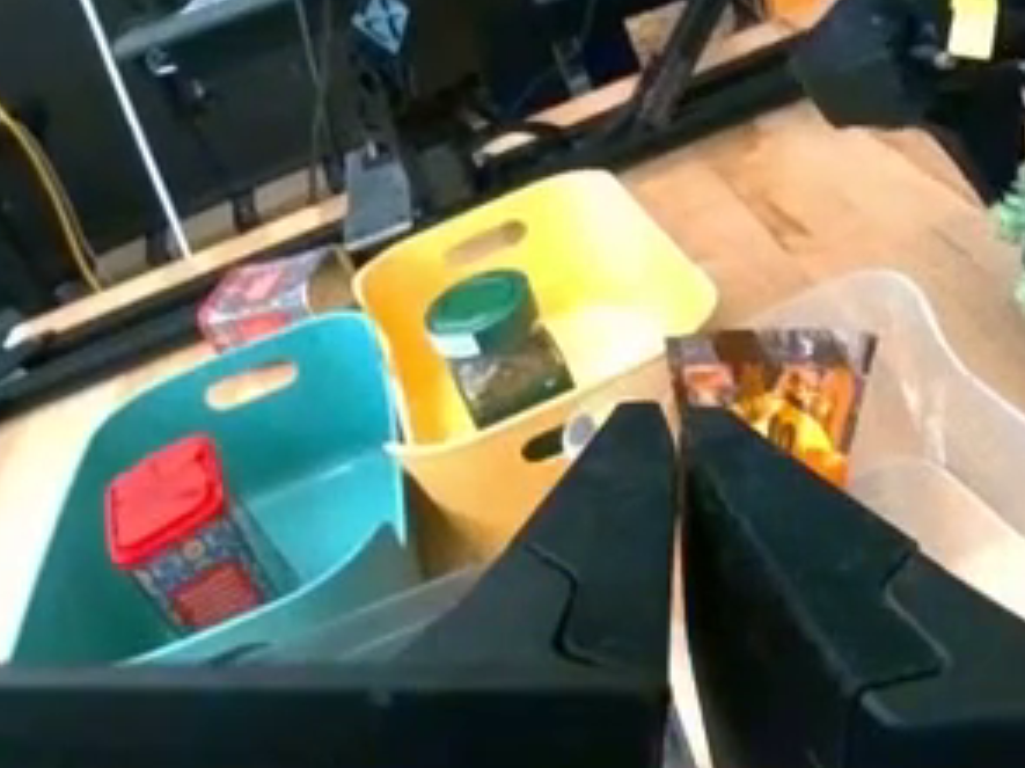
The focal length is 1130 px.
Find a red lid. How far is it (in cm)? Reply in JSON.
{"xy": [168, 495], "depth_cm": 44.4}
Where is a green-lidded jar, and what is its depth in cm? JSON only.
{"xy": [495, 342], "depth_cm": 43.0}
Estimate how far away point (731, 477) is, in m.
0.09
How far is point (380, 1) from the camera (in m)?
0.71
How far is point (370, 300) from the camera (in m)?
0.58
